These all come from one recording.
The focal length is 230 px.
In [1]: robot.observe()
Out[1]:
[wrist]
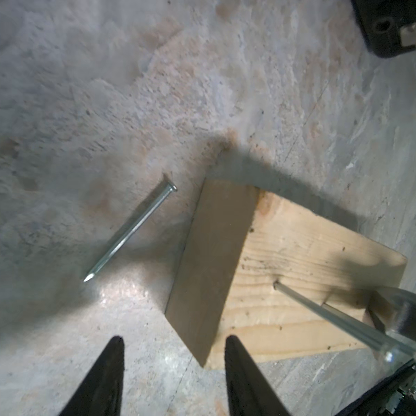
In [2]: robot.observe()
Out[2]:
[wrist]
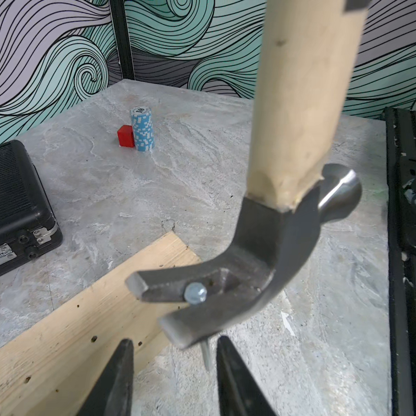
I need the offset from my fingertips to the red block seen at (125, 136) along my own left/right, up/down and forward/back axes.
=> left 3.9 inches, up 0.1 inches and forward 16.8 inches
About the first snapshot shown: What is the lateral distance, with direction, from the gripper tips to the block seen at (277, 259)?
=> right 1.9 inches
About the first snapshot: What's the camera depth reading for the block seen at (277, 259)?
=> 4.4 inches
